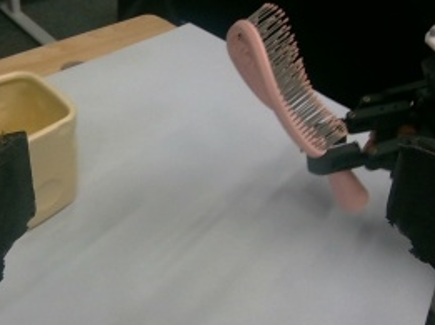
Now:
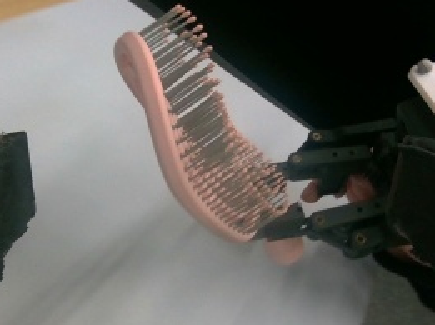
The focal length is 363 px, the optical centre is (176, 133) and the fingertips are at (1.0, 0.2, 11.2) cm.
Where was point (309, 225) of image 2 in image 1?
[365, 156]
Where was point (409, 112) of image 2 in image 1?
[431, 66]
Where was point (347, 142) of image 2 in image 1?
[391, 100]
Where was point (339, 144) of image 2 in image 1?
[385, 101]
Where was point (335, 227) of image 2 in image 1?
[385, 155]
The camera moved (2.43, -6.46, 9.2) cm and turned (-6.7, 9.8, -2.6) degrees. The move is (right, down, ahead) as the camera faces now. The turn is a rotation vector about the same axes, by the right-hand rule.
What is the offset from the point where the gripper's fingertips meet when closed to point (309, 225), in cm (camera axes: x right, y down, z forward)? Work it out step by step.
Match in image 1: (365, 156)
Lens distortion: small
With the camera's turn undone = (365, 156) rotated by (6.7, -9.8, 2.6) degrees = (291, 120)
Shift in y = 120 - 225 = -105 px
Pixels from centre = 120 - 133 = -13 px
Depth = (focal length * move down - pixels from centre * move ahead) / shift = (363 * (-6.46) - (-13) * 9.2) / (-105) = (-2344.98 - (-119.6)) / (-105) = -2225.38 / (-105) = 21.2 cm
Right of the camera = (x - centre x) * depth / focal length = (309 - 176) * 21.2 / 363 = 7.8 cm
Down from the camera = (y - centre y) * depth / focal length = (225 - 133) * 21.2 / 363 = 5.4 cm
Offset = (right, down, depth) - fingertips = (7.8, 5.4, 21.2) - (1.0, 0.2, 11.2) = (6.8, 5.2, 10.0) cm
Between the fingers? no
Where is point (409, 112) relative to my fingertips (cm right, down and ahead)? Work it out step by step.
Match in image 1: (431, 66)
Lens distortion: small
With the camera's turn undone = (431, 66) rotated by (6.7, -9.8, 2.6) degrees = (356, 39)
Shift in y = 39 - 112 = -73 px
Pixels from centre = 39 - 133 = -94 px
Depth = (focal length * move down - pixels from centre * move ahead) / shift = (363 * (-6.46) - (-94) * 9.2) / (-73) = (-2344.98 - (-864.8)) / (-73) = -1480.18 / (-73) = 20.3 cm
Right of the camera = (x - centre x) * depth / focal length = (409 - 176) * 20.3 / 363 = 13.0 cm
Down from the camera = (y - centre y) * depth / focal length = (112 - 133) * 20.3 / 363 = -1.2 cm
Offset = (right, down, depth) - fingertips = (13.0, -1.2, 20.3) - (1.0, 0.2, 11.2) = (12.0, -1.4, 9.1) cm
Between the fingers? no
